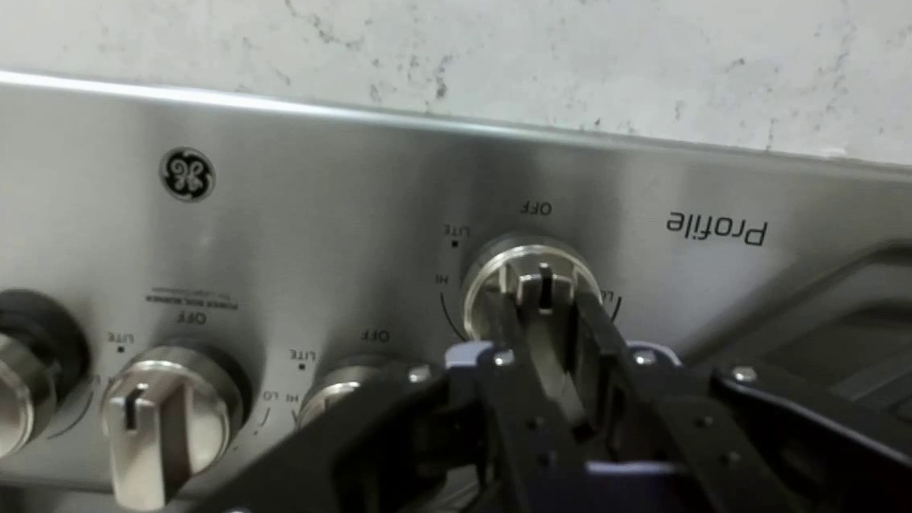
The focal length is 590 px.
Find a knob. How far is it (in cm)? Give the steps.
Pixel: (176, 398)
Edges: (123, 370), (207, 468)
Size in the image = √((207 − 123)² + (468 − 370)²) = 129 px
True size ≈ 4.1 cm
Distance from the camera = focal length × true size ÷ size in the image = 590 × 4.1 ÷ 129 = 18.8 cm
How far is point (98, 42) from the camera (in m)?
0.180
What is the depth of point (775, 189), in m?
0.183
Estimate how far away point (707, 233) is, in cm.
18.8
